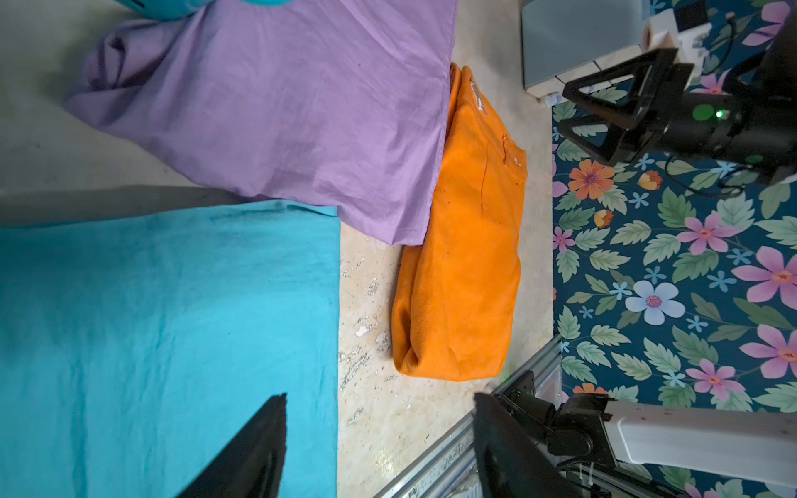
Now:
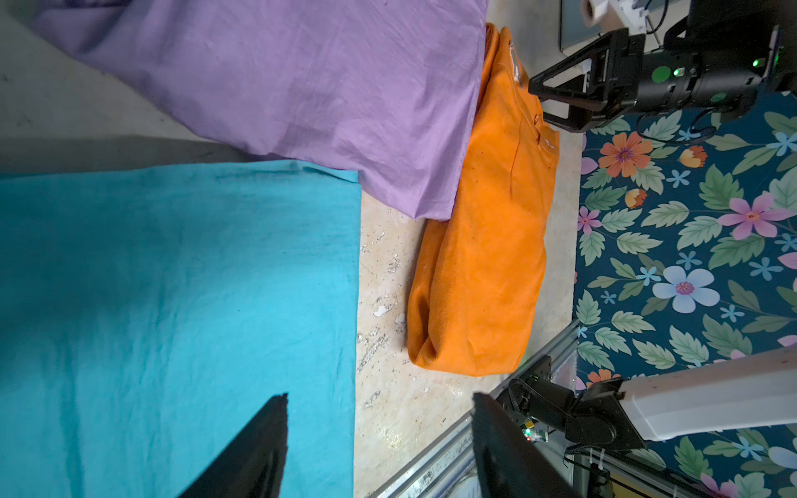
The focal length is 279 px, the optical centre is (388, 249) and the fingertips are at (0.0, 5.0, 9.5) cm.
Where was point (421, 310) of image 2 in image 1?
[403, 322]
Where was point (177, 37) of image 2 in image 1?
[181, 109]
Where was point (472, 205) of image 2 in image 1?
[446, 224]
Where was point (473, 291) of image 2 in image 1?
[452, 301]
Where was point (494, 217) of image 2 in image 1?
[467, 232]
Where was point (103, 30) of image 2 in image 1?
[122, 107]
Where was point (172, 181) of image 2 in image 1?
[174, 224]
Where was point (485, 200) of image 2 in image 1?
[458, 218]
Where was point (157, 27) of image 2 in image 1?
[166, 101]
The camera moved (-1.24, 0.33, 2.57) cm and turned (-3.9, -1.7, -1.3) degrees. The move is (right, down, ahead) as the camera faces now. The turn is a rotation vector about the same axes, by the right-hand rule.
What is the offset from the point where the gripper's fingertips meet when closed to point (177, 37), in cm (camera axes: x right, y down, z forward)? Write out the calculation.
Match in image 1: (181, 109)
Lens distortion: small
Without the rotation = (181, 109) rotated by (3.9, 1.7, 1.3) degrees = (190, 83)
Disparity in y = 83 - 37 = 46 px
Pixels from centre = 83 - 249 = -166 px
Depth = (focal length × move down - pixels from centre × move ahead) / disparity = (279 × 0.33 - (-166) × 2.57) / 46 = (92.07 - (-426.62)) / 46 = 518.69 / 46 = 11.3 cm
Right of the camera ≈ -8.6 cm
Down from the camera ≈ -8.1 cm
Offset = (right, down, depth) - fingertips = (-8.6, -8.1, 11.3) - (0.0, 5.0, 9.5) = (-8.6, -13.1, 1.8) cm
Between the fingers? no
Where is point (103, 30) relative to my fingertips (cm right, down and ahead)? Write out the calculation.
Match in image 1: (122, 107)
Lens distortion: small
Without the rotation = (122, 107) rotated by (3.9, 1.7, 1.3) degrees = (131, 81)
Disparity in y = 81 - 30 = 51 px
Pixels from centre = 81 - 249 = -168 px
Depth = (focal length × move down - pixels from centre × move ahead) / disparity = (279 × 0.33 - (-168) × 2.57) / 51 = (92.07 - (-431.76)) / 51 = 523.83 / 51 = 10.3 cm
Right of the camera ≈ -10.6 cm
Down from the camera ≈ -7.6 cm
Offset = (right, down, depth) - fingertips = (-10.6, -7.6, 10.3) - (0.0, 5.0, 9.5) = (-10.6, -12.6, 0.8) cm
Between the fingers? no
